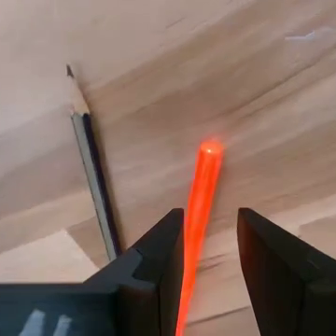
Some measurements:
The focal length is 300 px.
- left or right for the dark grey pencil-like stick at <95, 177>
Reply in plain English.
- I'd say left.
- Tell the distance of the fingers tips to the red-orange pen at <197, 232>. Roughly is fine. Reply in plain English.
- I estimate 3 centimetres.
- remaining fingertip advance to the dark grey pencil-like stick at <95, 177>? Roughly is fine. Reply in plain English.
- Around 2 centimetres to go.
